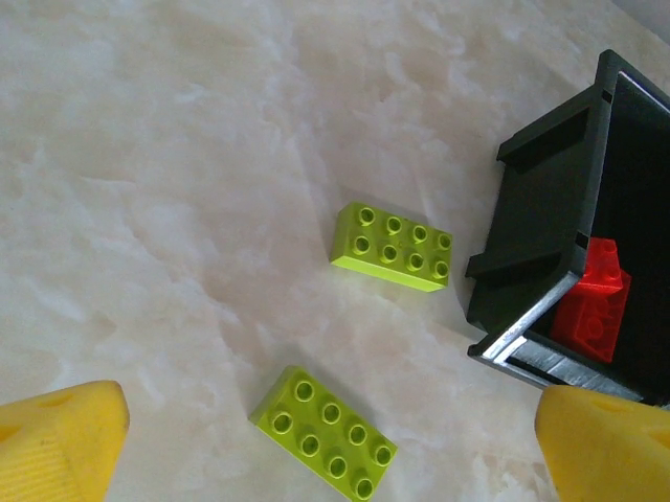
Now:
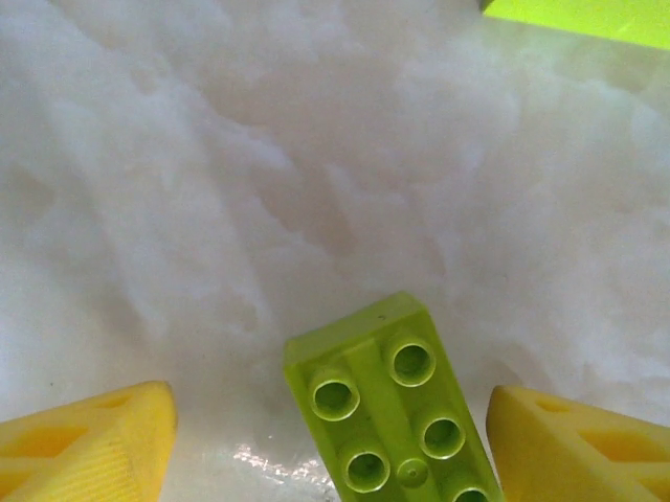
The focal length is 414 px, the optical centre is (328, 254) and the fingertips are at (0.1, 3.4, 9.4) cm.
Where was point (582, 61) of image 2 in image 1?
[371, 286]
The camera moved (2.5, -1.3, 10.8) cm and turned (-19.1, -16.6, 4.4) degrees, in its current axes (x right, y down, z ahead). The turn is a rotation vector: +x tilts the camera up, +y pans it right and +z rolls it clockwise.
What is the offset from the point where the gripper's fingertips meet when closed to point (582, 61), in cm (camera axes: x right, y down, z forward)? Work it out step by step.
In image 1: (371, 286)
Lens distortion: small
Corrected for the turn = (371, 286) rotated by (19.1, 16.6, -4.4) degrees = (501, 133)
Disparity in x = 501 − 582 = -81 px
Pixels from centre = 501 − 328 = 173 px
Depth = (focal length × move right − pixels from centre × move ahead) ÷ disparity = (414 × 2.5 − 173 × 10.8) ÷ (-81) = (1035 − 1868.4) ÷ (-81) = -833.4 ÷ (-81) = 10.3 cm
Right of the camera ≈ 6.5 cm
Down from the camera ≈ -4.8 cm
Offset = (right, down, depth) − fingertips = (6.5, -4.8, 10.3) − (0.1, 3.4, 9.4) = (6.4, -8.2, 0.9) cm
Between the fingers? no
